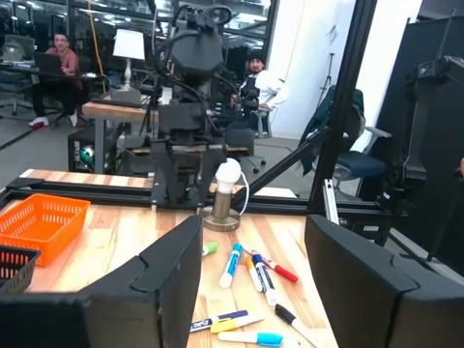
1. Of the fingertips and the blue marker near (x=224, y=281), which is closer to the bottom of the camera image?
the blue marker near (x=224, y=281)
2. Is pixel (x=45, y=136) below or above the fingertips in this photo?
above
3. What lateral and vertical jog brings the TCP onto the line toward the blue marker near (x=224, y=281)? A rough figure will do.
left by 0.02 m, then down by 0.28 m
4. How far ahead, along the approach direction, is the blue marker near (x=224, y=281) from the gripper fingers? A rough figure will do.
approximately 0.33 m
